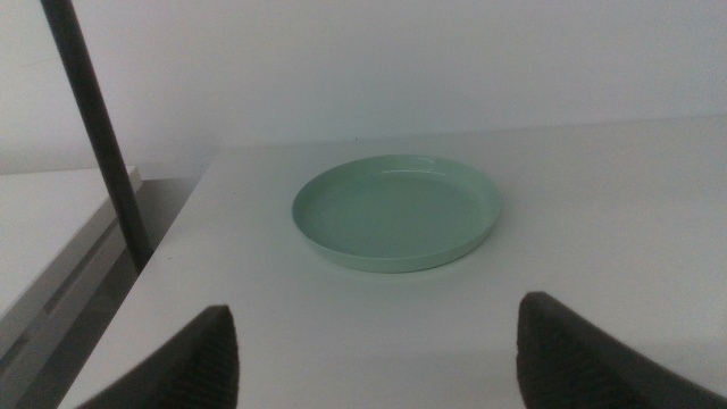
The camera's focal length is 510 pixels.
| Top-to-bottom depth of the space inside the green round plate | 0.7 inches |
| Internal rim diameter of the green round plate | 7.2 inches |
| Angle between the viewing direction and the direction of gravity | 61 degrees |
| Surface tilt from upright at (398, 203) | 90 degrees |
